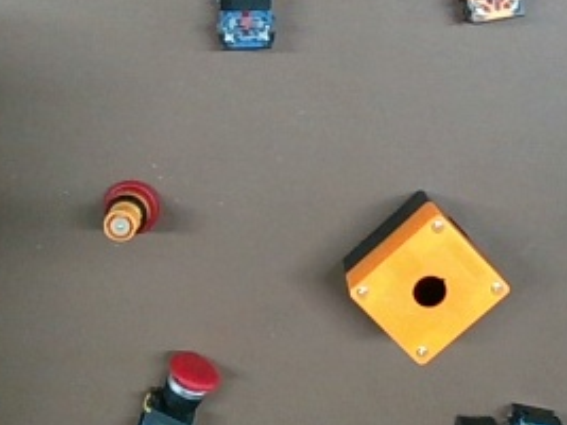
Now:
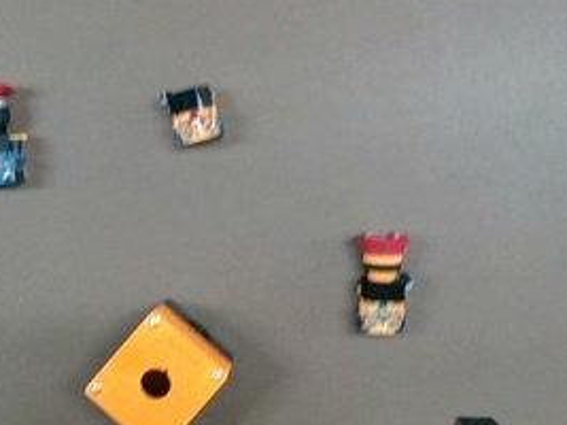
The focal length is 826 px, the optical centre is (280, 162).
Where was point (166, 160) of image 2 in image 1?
[443, 34]
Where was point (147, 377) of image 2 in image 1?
[422, 284]
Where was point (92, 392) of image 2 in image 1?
[358, 294]
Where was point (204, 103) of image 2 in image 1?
out of view
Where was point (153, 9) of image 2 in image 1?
out of view
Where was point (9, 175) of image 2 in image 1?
[264, 37]
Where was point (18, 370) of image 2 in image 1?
[245, 254]
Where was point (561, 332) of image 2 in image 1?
out of view
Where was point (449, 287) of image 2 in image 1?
out of view
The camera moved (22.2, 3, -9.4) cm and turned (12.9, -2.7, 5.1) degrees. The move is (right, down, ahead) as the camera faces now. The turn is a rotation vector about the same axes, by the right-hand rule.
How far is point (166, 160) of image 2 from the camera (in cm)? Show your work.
In image 1: (443, 34)
Lens distortion: small
With the camera's turn undone = (443, 34) rotated by (-12.9, 2.7, -5.1) degrees = (478, 205)
Parallax in x = 478 - 166 = 312 px
Pixels from centre = 478 - 280 = 198 px
Depth = (focal length × move right - pixels from centre × move ahead) / parallax = (826 × 22.2 - 198 × (-9.4)) / 312 = (18337.2 - (-1861.2)) / 312 = 20198.4 / 312 = 64.7 cm
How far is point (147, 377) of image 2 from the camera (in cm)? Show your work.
In image 1: (422, 284)
Lens distortion: small
With the camera's turn undone = (422, 284) rotated by (-12.9, 2.7, -5.1) degrees = (492, 470)
Parallax in x = 492 - 147 = 345 px
Pixels from centre = 492 - 280 = 212 px
Depth = (focal length × move right - pixels from centre × move ahead) / parallax = (826 × 22.2 - 212 × (-9.4)) / 345 = (18337.2 - (-1992.8)) / 345 = 20330 / 345 = 58.9 cm
